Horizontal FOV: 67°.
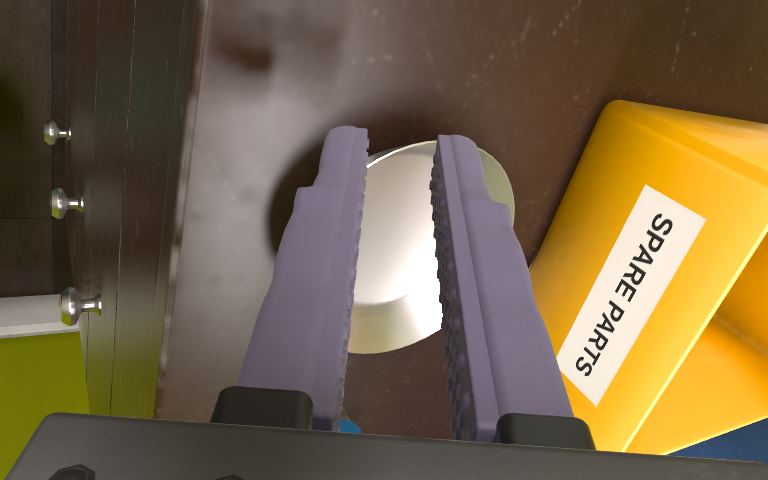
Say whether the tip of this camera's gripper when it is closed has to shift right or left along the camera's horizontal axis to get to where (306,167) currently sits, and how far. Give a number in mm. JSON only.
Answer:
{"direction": "left", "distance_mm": 33}

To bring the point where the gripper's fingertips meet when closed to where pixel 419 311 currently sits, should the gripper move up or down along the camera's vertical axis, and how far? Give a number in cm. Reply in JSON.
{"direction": "down", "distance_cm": 5.7}

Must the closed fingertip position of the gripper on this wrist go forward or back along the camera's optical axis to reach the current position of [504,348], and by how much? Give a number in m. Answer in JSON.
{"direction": "back", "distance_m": 0.076}

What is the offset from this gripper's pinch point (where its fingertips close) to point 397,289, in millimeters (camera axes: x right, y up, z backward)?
(2, -46, -99)

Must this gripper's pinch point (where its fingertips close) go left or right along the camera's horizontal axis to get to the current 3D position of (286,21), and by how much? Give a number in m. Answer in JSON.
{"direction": "left", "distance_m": 0.035}

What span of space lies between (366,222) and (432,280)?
53mm

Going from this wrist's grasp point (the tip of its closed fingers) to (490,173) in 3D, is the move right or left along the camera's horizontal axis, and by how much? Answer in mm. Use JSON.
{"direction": "right", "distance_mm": 38}

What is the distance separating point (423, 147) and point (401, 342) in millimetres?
90

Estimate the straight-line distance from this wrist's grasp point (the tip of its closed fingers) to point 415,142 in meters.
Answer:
0.062

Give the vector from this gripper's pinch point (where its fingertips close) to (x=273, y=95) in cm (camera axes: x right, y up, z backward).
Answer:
(-4.1, 2.4, -2.3)

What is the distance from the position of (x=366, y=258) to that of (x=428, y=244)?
3.1cm

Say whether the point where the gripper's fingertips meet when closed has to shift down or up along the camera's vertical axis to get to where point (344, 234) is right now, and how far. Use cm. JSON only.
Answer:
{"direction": "down", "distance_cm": 2.3}

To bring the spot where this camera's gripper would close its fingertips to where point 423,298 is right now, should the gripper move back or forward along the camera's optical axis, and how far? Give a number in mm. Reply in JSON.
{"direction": "forward", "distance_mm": 102}

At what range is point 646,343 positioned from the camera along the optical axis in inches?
9.69

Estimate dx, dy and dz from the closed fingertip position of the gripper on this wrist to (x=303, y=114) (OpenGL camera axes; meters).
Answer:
(-0.032, 0.019, -0.031)

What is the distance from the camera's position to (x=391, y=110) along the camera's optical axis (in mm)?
214

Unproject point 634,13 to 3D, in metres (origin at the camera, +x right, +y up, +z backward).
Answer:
(0.106, 0.096, -0.245)

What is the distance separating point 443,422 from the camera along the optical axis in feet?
1.146

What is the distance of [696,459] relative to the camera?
0.210 ft

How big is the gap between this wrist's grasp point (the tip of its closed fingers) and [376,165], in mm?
57
